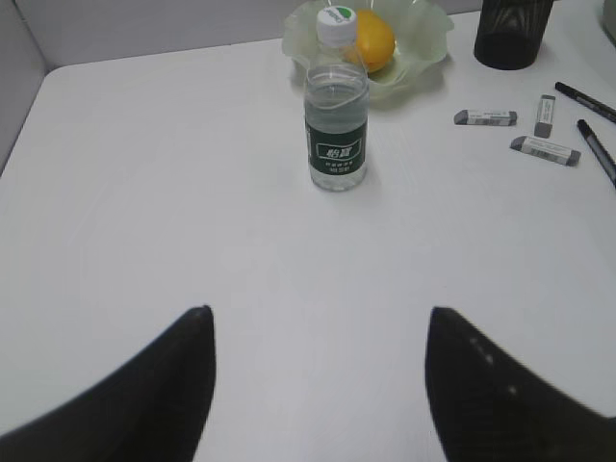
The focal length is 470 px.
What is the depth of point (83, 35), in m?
0.648
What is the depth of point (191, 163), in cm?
52.5
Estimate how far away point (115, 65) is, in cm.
67.0
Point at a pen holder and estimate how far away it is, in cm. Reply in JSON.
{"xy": [512, 24], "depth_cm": 56.5}
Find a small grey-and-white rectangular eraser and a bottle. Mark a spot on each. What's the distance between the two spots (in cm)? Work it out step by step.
Small grey-and-white rectangular eraser: pixel (469, 115), depth ≈ 53.0 cm
Bottle: pixel (337, 77), depth ≈ 39.9 cm
Offset in the image plane ≈ 15.5 cm
Depth offset = 53.0 - 39.9 = 13.1 cm
Total distance = √(offset in the image plane² + depth offset²) = √(15.5² + 13.1²) = 20.3 cm
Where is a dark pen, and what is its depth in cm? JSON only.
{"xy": [602, 154], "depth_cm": 48.1}
